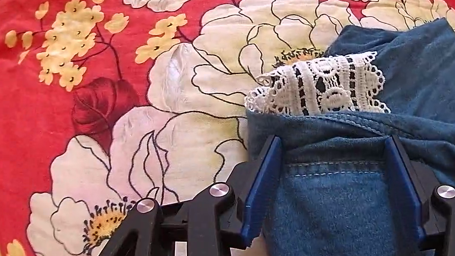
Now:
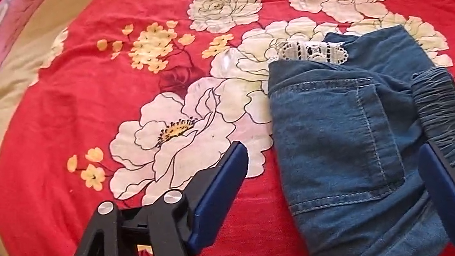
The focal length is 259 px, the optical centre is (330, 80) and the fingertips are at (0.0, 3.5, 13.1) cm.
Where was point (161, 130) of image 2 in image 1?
[84, 222]
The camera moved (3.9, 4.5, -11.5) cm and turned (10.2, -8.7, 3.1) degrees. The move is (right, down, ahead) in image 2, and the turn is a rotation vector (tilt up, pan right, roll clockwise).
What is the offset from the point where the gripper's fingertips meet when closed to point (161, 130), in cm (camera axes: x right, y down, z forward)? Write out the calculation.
Match in image 1: (84, 222)
Lens distortion: too large to triangulate
Depth by eye ≈ 18.5 cm
Right of the camera ≈ -14.5 cm
Down from the camera ≈ 4.3 cm
Offset = (right, down, depth) - fingertips = (-14.5, 4.3, 18.5) - (0.0, 3.5, 13.1) = (-14.5, 0.8, 5.4) cm
Between the fingers? no
